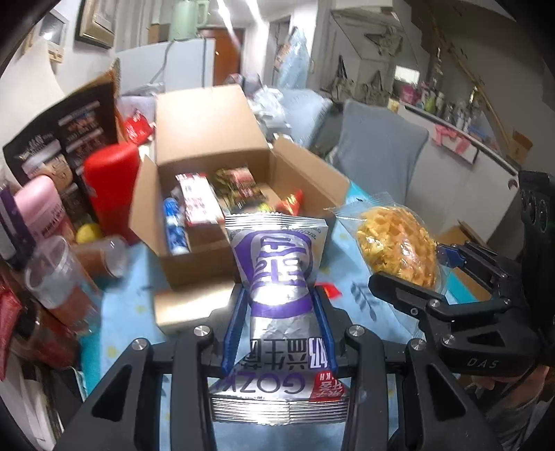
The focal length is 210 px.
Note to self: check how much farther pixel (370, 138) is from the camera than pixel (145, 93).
0.436 metres.
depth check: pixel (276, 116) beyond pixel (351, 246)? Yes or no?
Yes.
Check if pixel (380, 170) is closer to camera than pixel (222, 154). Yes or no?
No.
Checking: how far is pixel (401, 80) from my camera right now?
1.792 metres.
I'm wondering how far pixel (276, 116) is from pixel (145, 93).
0.458 metres.
